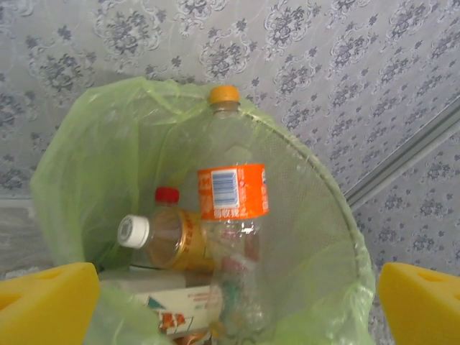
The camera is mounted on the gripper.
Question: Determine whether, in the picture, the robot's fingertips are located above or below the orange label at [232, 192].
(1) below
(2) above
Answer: (1) below

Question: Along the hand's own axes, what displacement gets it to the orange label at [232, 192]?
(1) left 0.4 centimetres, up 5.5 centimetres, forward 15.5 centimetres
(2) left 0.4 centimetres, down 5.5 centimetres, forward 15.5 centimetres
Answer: (2) left 0.4 centimetres, down 5.5 centimetres, forward 15.5 centimetres

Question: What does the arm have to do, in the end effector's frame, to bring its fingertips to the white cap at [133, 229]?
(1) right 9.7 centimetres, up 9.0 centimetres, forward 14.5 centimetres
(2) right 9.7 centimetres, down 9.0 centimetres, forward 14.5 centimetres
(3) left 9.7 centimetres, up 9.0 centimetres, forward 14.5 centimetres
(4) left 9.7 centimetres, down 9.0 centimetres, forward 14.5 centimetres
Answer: (4) left 9.7 centimetres, down 9.0 centimetres, forward 14.5 centimetres

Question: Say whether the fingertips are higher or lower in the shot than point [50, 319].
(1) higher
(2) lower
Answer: (1) higher

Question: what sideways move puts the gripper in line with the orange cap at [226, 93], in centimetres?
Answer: left 1.1 centimetres

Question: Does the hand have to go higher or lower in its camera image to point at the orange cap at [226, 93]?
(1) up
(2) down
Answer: (1) up

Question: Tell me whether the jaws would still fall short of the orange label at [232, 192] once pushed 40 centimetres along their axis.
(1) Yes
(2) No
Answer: (2) No

